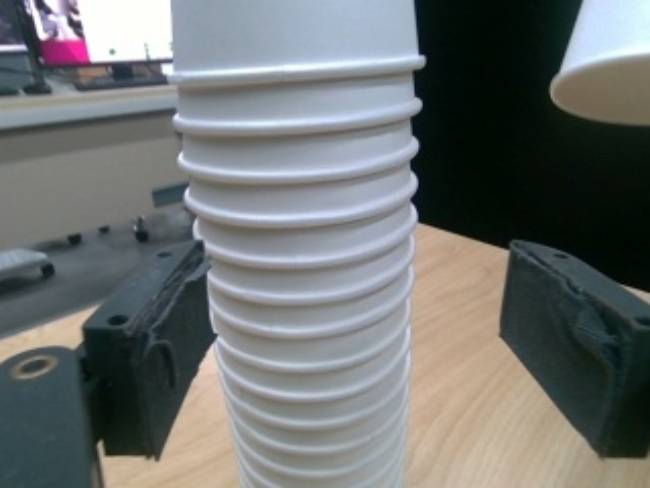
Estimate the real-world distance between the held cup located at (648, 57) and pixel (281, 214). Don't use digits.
Sixteen centimetres.
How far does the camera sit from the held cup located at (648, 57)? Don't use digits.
Eighteen centimetres.
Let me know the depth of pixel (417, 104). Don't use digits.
Fifteen centimetres.
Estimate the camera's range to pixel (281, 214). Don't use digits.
Thirteen centimetres.
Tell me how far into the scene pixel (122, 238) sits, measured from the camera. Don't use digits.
Two hundred eleven centimetres.
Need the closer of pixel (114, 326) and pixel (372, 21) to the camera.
Pixel (114, 326).
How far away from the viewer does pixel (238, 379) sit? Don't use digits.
Seventeen centimetres.
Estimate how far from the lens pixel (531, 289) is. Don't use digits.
Nine centimetres.
